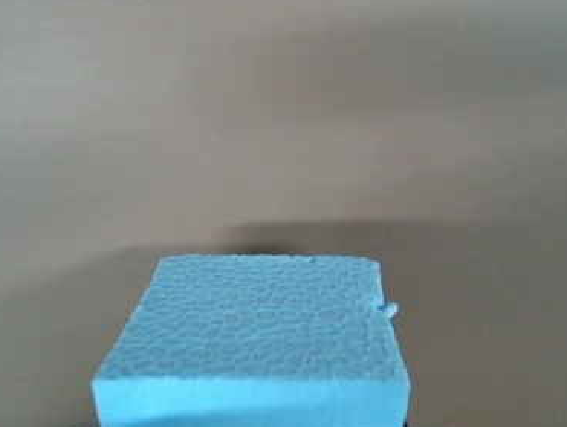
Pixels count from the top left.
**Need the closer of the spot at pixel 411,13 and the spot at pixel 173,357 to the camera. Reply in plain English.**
Between the spot at pixel 411,13 and the spot at pixel 173,357, the one that comes first in depth is the spot at pixel 173,357.

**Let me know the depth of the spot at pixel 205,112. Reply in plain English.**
The z-distance from the camera to the spot at pixel 205,112 is 7.3 inches.

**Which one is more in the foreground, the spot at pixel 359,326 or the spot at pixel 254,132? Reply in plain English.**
Of the spot at pixel 359,326 and the spot at pixel 254,132, the lower depth value goes to the spot at pixel 359,326.

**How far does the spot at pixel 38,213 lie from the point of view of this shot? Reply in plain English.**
The camera is separated from the spot at pixel 38,213 by 7.5 inches.

